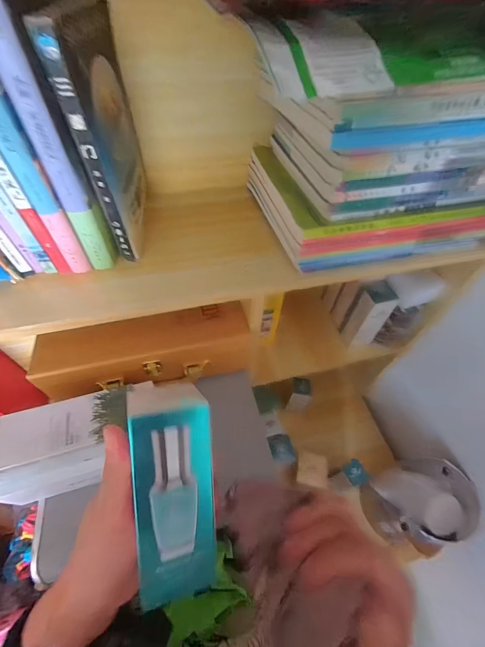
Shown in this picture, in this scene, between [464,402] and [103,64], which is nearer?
[103,64]

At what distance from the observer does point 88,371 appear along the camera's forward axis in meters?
0.352

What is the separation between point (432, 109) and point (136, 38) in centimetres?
31.4

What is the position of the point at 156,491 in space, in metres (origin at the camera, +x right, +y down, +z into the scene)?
(-0.050, 0.098, 0.166)

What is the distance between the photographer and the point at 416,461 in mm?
654

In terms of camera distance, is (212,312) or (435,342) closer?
(212,312)

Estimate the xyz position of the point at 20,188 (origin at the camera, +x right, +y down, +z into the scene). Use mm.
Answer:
(-194, -118, 250)

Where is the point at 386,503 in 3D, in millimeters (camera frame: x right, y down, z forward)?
(316, 394, 625)

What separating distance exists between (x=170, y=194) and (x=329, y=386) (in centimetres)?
68.4

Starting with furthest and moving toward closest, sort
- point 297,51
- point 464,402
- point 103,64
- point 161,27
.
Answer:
1. point 464,402
2. point 161,27
3. point 103,64
4. point 297,51

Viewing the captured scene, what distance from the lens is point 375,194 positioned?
12.03 inches

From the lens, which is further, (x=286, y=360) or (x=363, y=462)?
(x=363, y=462)

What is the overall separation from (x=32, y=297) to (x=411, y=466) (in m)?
0.807

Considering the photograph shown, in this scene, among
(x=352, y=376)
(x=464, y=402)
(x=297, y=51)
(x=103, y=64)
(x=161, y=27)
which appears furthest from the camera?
(x=352, y=376)

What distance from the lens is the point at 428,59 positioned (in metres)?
0.143

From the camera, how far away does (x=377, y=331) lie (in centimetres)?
57.0

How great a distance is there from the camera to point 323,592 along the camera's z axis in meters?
0.171

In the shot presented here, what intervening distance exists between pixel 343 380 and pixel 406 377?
0.205 metres

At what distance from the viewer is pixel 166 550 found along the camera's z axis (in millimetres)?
171

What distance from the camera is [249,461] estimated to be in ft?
1.287

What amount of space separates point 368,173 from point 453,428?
53.3 centimetres

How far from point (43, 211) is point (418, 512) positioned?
773 millimetres

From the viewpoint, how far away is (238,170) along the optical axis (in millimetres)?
423
